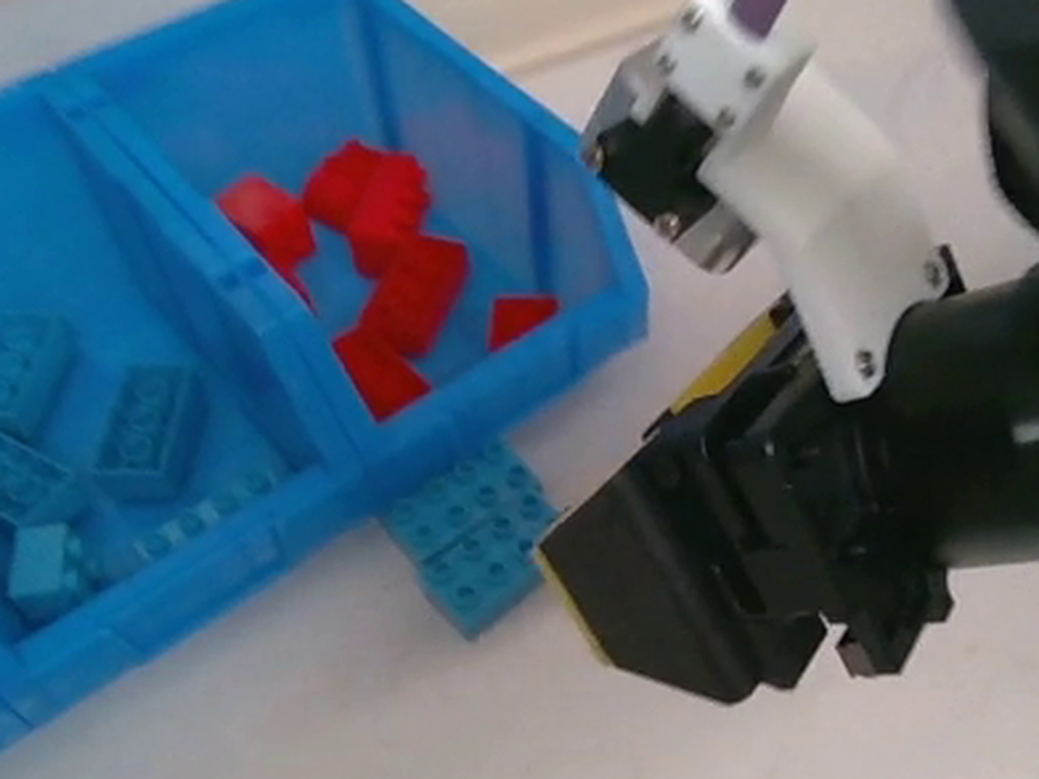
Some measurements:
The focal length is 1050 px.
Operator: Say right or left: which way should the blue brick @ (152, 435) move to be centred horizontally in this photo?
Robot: right
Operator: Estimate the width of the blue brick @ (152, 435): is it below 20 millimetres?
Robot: no
